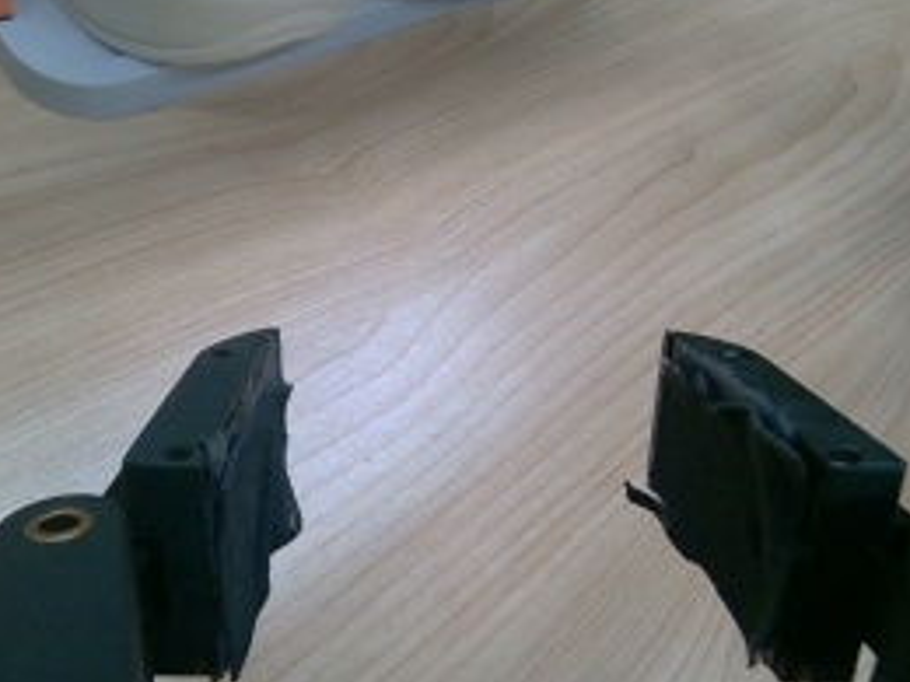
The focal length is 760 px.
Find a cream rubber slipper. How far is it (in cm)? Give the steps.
Pixel: (187, 12)
Opposite edges: (68, 12), (341, 12)
Size in pixels = 341 - 68 = 273 px
Physical size ≈ 7.6 cm
Depth = focal length * physical size / size in pixels = 760 * 7.6 / 273 = 21.2 cm
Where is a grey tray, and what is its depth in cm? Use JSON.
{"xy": [78, 78], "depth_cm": 20.3}
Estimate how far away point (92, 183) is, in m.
0.201
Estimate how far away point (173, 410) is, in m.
0.082
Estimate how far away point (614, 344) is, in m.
0.230
